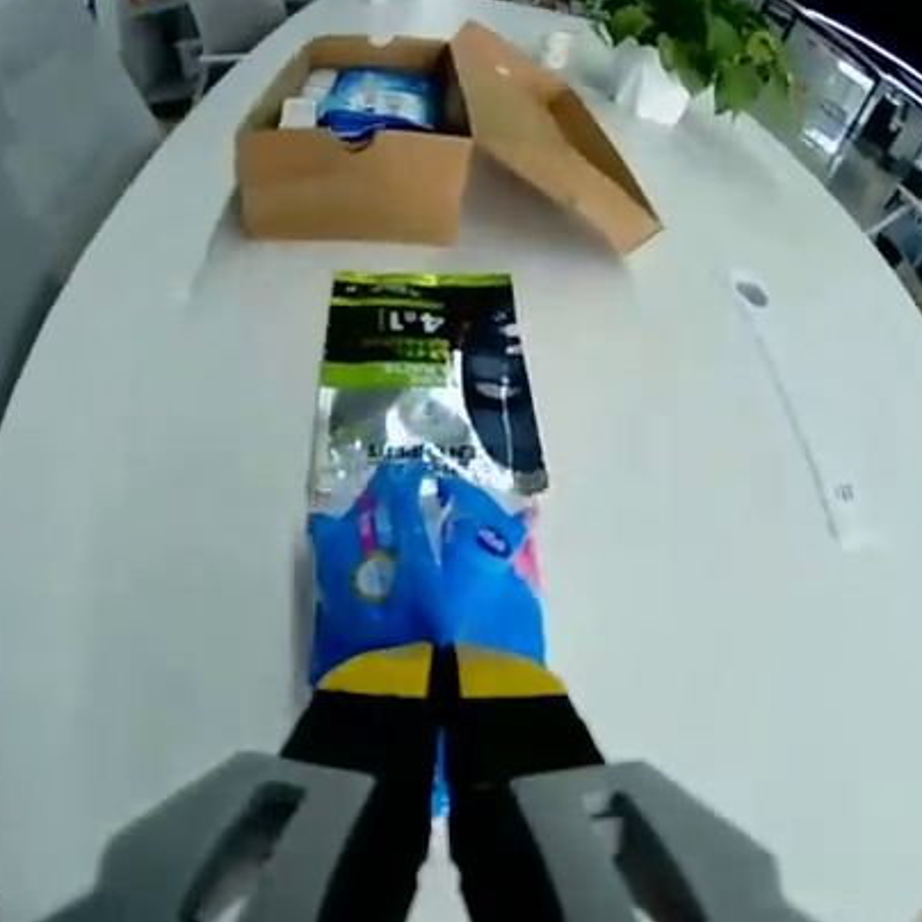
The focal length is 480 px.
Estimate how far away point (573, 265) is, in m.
0.349
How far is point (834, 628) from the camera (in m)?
0.218
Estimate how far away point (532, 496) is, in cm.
23.7
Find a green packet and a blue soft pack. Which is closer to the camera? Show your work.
Green packet: pixel (425, 373), depth ~ 26.5 cm
Blue soft pack: pixel (368, 99), depth ~ 39.9 cm
Compare the depths: 26.5 < 39.9
Closer: green packet
